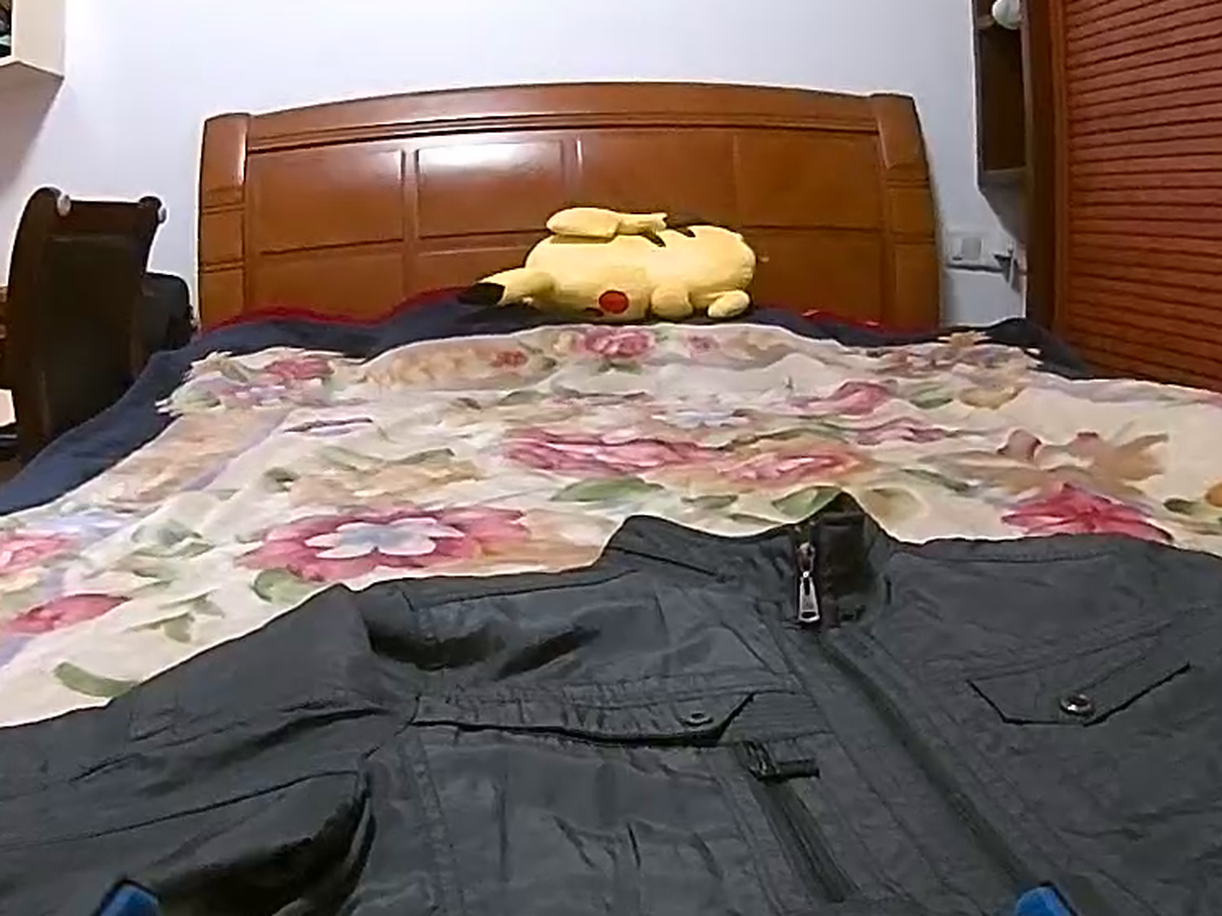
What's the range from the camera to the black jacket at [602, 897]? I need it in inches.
12.0
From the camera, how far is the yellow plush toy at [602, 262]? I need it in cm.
164.4
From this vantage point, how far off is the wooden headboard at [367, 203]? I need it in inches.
70.4
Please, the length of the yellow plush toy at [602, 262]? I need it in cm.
38.6
